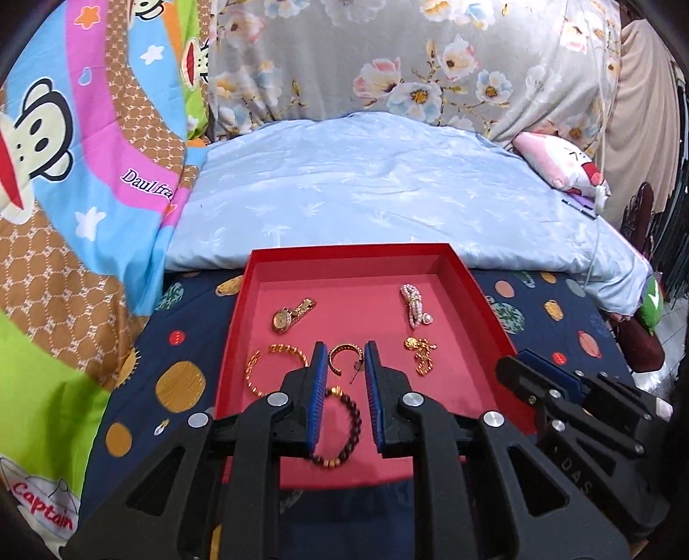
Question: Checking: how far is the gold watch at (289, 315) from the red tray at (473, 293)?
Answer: Roughly 19.4 centimeters.

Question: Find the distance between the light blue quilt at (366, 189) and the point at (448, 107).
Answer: Roughly 75.7 centimeters.

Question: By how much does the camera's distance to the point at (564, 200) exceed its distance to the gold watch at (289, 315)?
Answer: Roughly 34.7 centimeters.

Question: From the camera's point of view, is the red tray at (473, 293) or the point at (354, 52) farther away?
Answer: The point at (354, 52).

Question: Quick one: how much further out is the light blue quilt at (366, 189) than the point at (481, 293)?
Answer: Roughly 21.1 centimeters.

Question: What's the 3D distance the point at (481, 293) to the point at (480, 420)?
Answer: Roughly 20.8 centimeters.

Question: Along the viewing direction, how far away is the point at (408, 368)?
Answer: Roughly 23.7 centimeters.

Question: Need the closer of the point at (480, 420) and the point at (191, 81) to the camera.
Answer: The point at (480, 420).

